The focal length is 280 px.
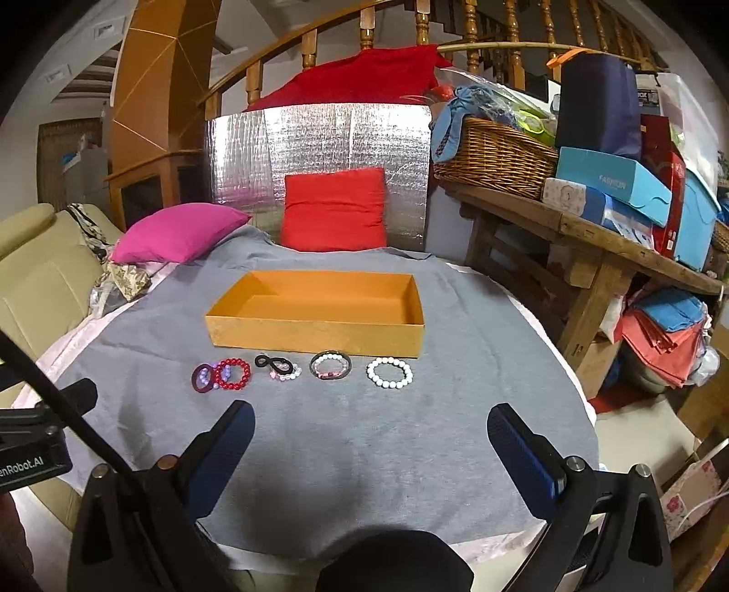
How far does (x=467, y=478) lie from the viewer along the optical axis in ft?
0.883

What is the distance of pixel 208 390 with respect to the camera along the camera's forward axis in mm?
358

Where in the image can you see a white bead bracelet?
[389,372]

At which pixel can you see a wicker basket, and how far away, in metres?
(497, 155), 0.640 metres

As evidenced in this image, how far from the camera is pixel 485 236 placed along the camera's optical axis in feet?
3.725

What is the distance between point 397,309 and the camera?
56.3cm

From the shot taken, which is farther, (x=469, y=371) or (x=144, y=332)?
(x=144, y=332)

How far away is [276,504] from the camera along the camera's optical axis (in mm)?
236

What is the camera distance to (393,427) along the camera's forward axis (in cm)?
32.9

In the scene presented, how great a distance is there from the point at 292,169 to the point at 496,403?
45.00 inches

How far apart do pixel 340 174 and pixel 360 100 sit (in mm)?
341

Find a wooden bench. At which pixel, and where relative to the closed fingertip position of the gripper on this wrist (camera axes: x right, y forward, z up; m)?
(582, 237), offset (0.409, 0.273, 0.198)

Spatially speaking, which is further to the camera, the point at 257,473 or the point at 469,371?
the point at 469,371

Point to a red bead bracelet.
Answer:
(233,374)

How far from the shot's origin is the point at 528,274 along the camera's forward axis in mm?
923

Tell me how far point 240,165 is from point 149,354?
96.2cm

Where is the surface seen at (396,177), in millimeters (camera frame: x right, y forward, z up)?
(115, 1066, 603)

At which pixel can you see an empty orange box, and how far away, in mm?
[314, 339], 423 mm

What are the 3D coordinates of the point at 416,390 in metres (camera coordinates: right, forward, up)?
(0.067, 0.381, -0.097)

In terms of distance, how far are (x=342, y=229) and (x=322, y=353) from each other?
676mm

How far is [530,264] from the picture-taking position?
0.813m
